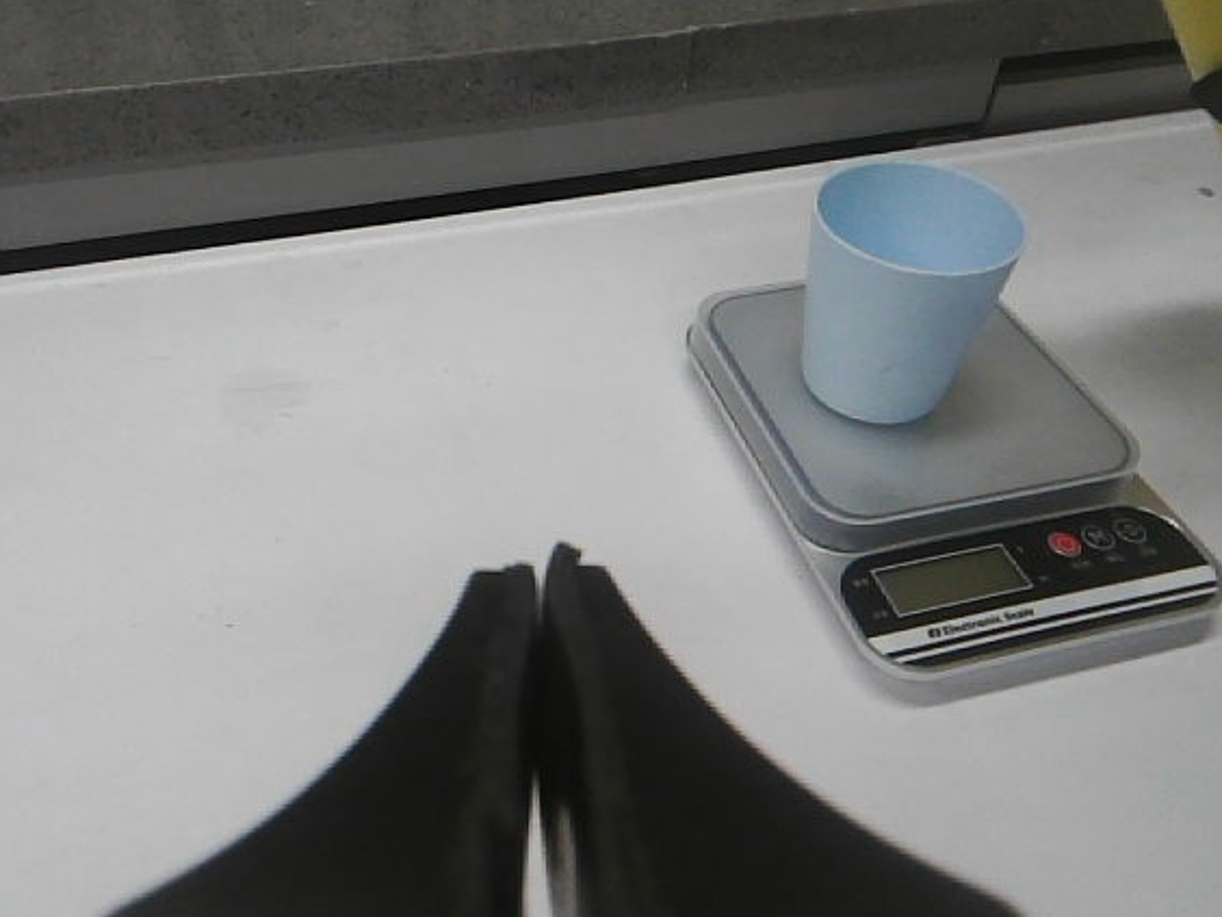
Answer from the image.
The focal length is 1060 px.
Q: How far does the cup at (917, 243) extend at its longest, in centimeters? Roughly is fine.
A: Looks like 10 centimeters.
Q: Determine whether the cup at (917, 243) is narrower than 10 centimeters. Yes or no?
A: Yes
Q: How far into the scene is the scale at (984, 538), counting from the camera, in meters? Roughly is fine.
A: Roughly 0.41 meters.
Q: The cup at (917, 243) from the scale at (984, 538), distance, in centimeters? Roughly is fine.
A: Approximately 12 centimeters.
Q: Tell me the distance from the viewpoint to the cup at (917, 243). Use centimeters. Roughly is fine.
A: 43 centimeters.
